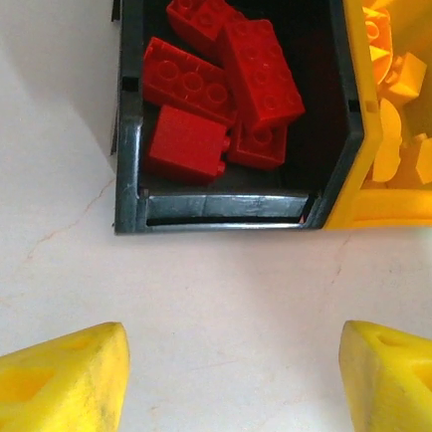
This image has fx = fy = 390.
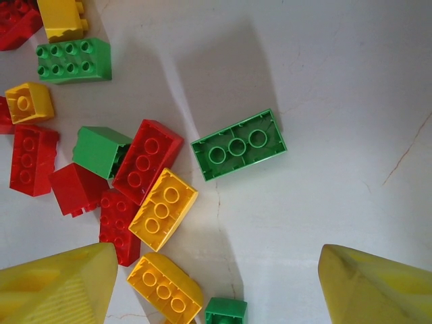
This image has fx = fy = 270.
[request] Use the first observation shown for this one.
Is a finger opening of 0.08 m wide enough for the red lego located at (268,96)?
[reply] Yes
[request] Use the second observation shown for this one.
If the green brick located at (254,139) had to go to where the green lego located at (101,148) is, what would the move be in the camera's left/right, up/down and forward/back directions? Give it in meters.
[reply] 0.119 to the left, 0.005 down and 0.021 forward
